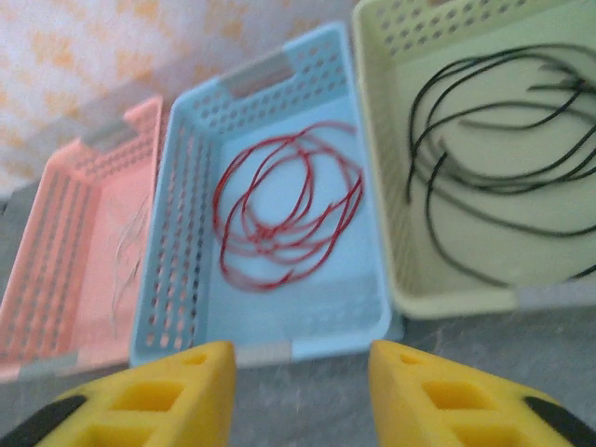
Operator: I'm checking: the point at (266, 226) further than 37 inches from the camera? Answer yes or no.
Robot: no
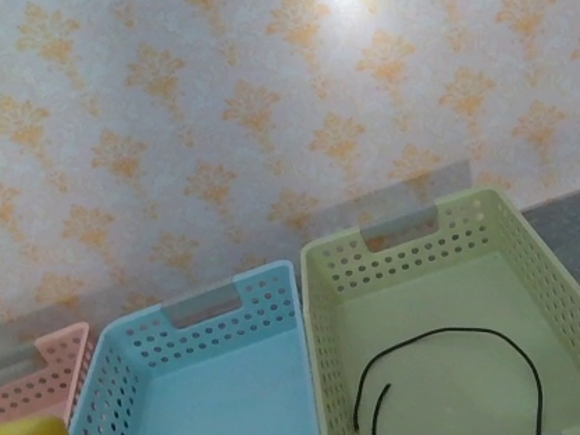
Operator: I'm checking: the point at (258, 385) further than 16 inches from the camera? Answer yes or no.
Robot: yes
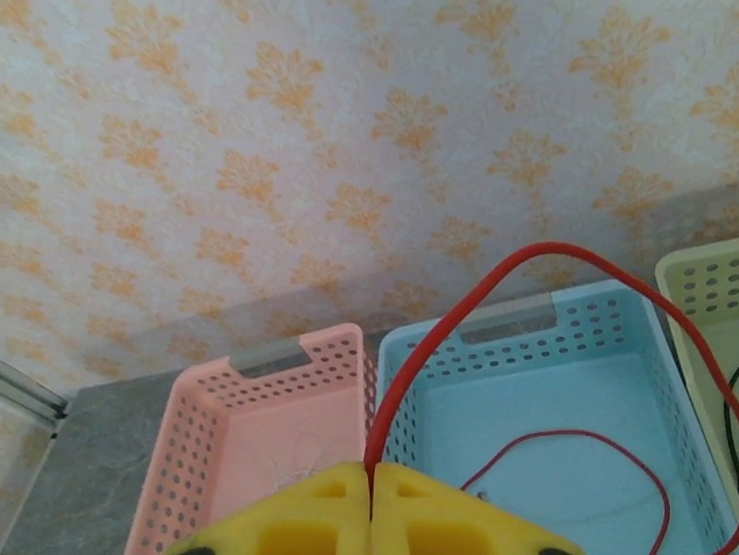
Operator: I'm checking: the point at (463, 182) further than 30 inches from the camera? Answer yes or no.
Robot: no
